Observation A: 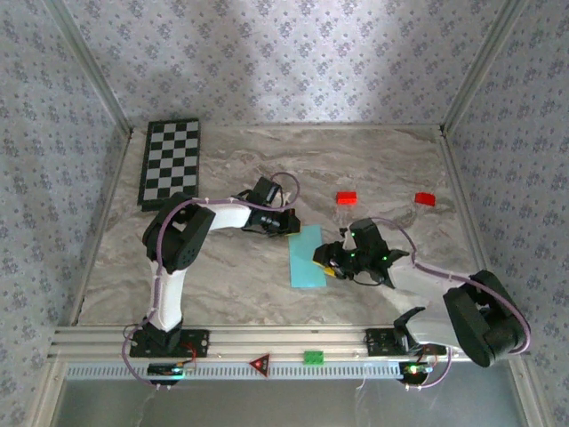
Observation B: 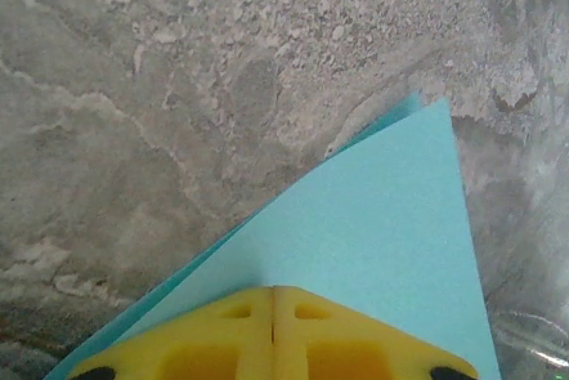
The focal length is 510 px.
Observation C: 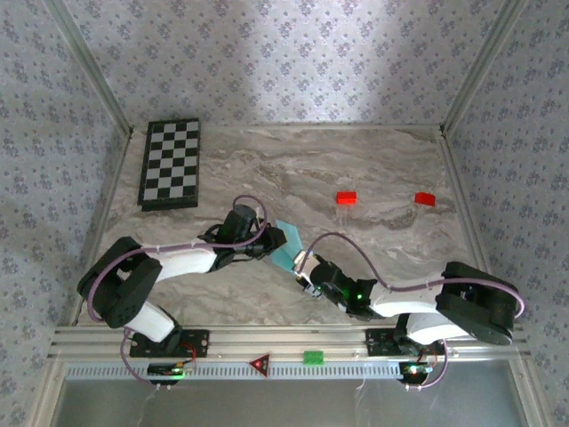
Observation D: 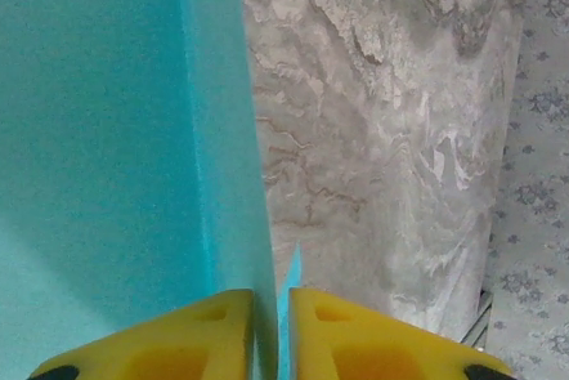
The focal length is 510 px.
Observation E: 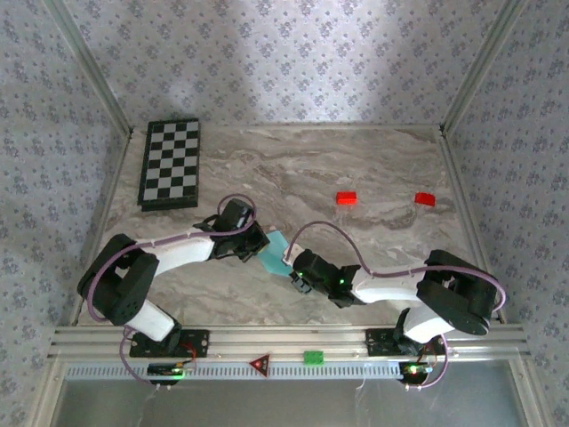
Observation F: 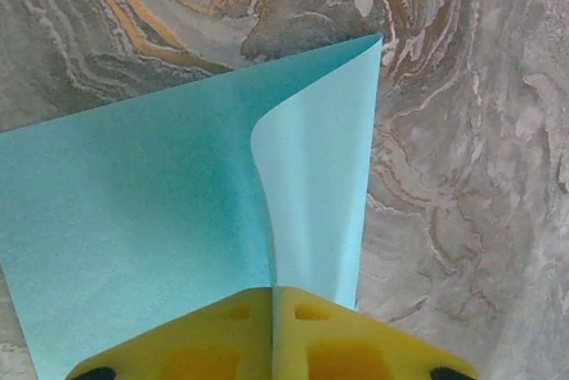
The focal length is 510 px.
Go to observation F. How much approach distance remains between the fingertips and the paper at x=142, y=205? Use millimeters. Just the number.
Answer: 17
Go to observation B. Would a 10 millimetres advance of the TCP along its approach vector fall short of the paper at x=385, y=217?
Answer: Yep
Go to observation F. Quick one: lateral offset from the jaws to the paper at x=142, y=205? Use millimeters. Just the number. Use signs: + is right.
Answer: -26
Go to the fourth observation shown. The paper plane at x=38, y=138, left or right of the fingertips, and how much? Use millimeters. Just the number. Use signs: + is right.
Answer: -53
